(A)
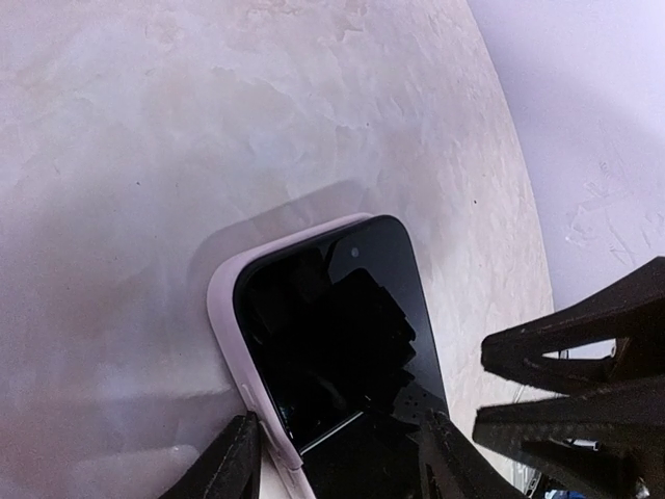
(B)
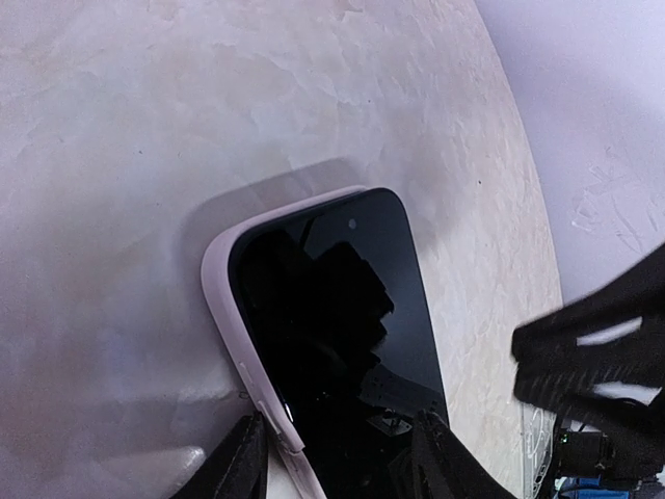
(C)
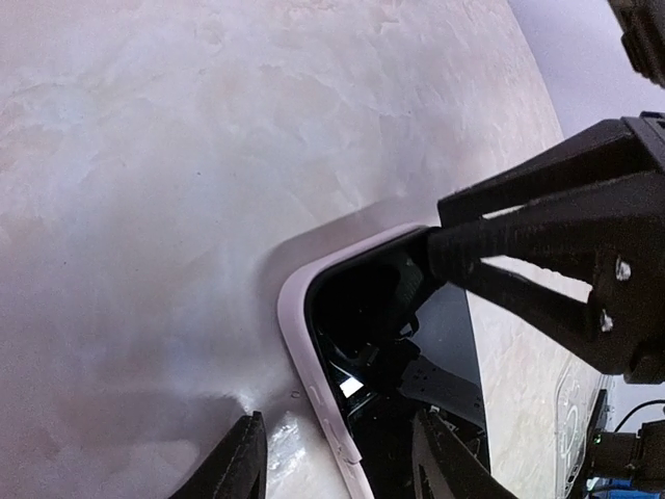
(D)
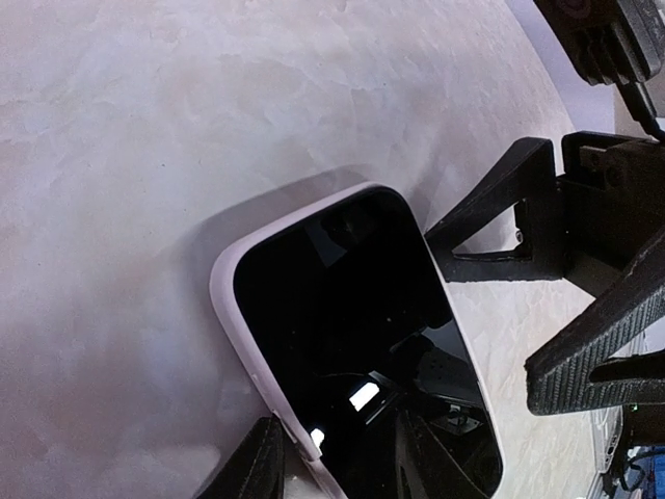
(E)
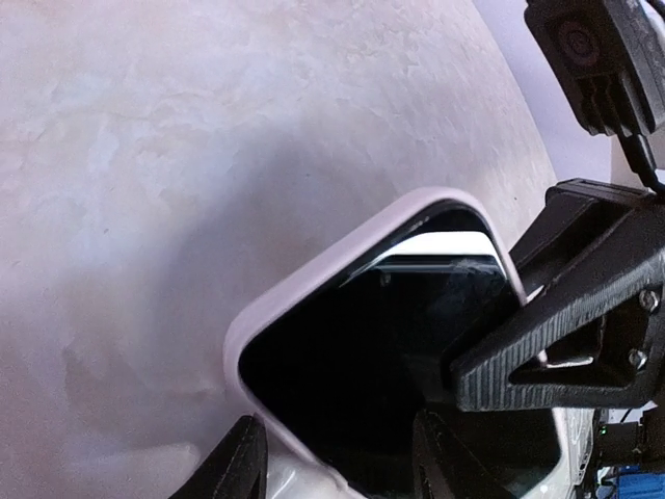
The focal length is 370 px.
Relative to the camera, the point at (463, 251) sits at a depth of 84 mm.
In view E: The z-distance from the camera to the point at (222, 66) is 118 mm.
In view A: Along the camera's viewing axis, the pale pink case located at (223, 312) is 90 mm out.
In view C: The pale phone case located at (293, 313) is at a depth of 99 mm.
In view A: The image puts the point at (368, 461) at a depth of 110 mm.
